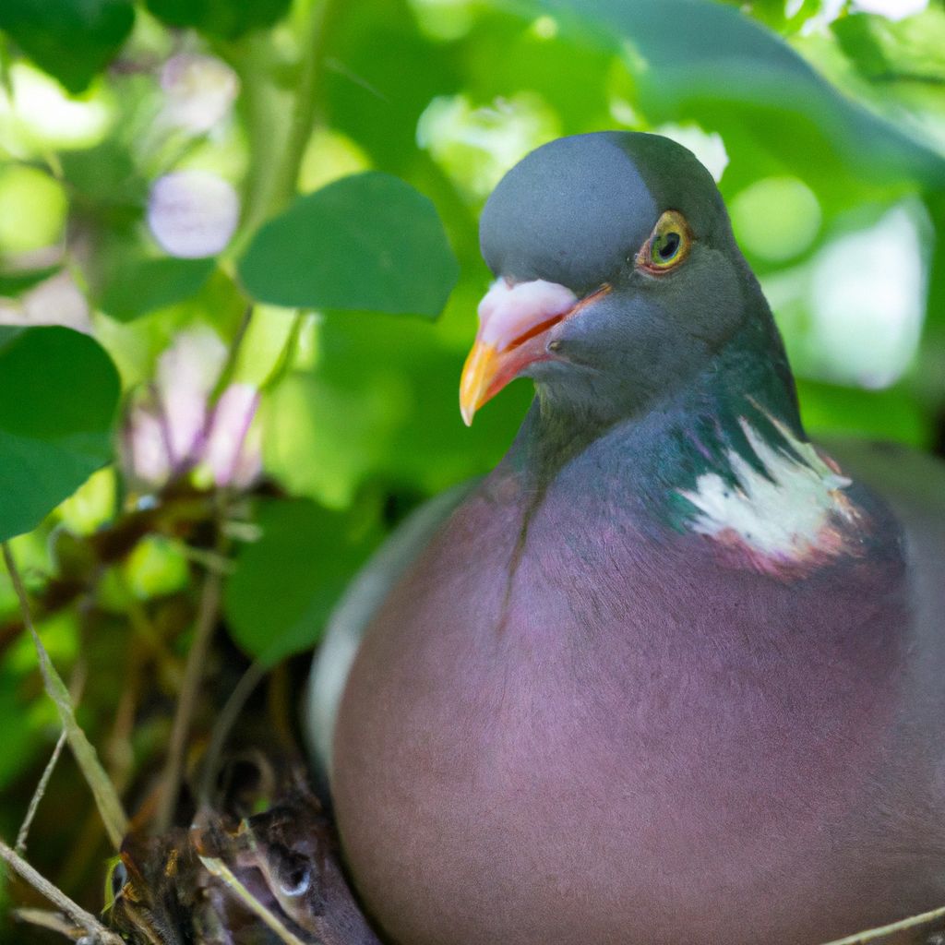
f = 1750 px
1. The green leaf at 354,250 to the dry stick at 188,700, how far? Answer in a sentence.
That's roughly 10.1 cm.
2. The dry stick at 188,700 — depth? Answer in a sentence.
I'd say 31.1 cm.
